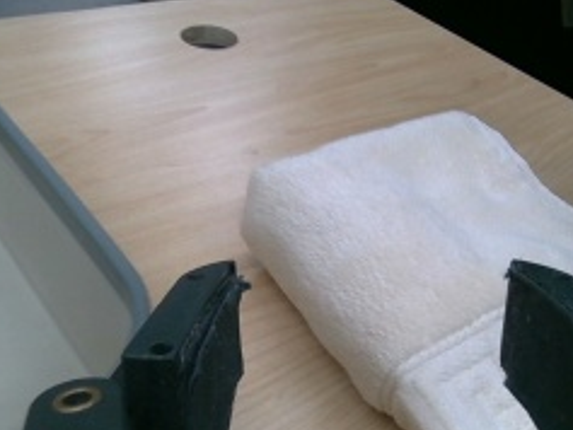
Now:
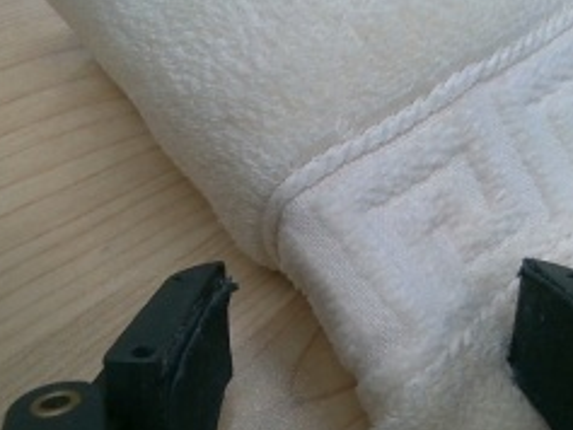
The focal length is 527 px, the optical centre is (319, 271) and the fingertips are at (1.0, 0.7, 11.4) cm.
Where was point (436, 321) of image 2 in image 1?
out of view
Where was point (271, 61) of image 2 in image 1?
[391, 305]
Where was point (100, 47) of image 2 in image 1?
[288, 282]
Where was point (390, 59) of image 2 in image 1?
[451, 306]
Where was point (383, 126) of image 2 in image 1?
[447, 340]
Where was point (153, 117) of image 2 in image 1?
[316, 324]
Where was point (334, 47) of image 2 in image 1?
[423, 299]
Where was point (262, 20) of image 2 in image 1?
[386, 283]
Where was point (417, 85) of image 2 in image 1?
[465, 320]
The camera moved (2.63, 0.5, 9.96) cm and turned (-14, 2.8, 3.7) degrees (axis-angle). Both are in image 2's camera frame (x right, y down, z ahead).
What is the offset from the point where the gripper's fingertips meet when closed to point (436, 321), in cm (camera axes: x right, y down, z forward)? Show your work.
Match in image 1: out of view, so can't triangulate
Estimated depth: about 9.1 cm
Right of the camera = (x - centre x) * depth / focal length = (436 - 319) * 9.1 / 527 = 2.0 cm
Down from the camera = (y - centre y) * depth / focal length = (321 - 271) * 9.1 / 527 = 0.9 cm
From the fingertips = (right, down, depth) - fingertips = (2.0, 0.9, 9.1) - (1.0, 0.7, 11.4) = (1.0, 0.2, -2.3) cm
Would the fingertips close on that exact spot? yes
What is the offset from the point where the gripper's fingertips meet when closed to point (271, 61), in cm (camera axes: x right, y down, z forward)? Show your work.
Match in image 1: (391, 305)
Lens distortion: small
Without the rotation = (391, 305) rotated by (14, -2.8, -3.7) degrees = (364, 171)
Parallax in y = 171 - 61 = 110 px
Pixels from centre = 171 - 271 = -100 px
Depth = (focal length * move down - pixels from centre * move ahead) / parallax = (527 * 0.5 - (-100) * 9.96) / 110 = (263.5 - (-996)) / 110 = 1259.5 / 110 = 11.4 cm
Right of the camera = (x - centre x) * depth / focal length = (271 - 319) * 11.4 / 527 = -1.0 cm
Down from the camera = (y - centre y) * depth / focal length = (61 - 271) * 11.4 / 527 = -4.5 cm
From the fingertips = (right, down, depth) - fingertips = (-1.0, -4.5, 11.4) - (1.0, 0.7, 11.4) = (-2.0, -5.2, 0.0) cm
Would the fingertips close on that exact spot? no
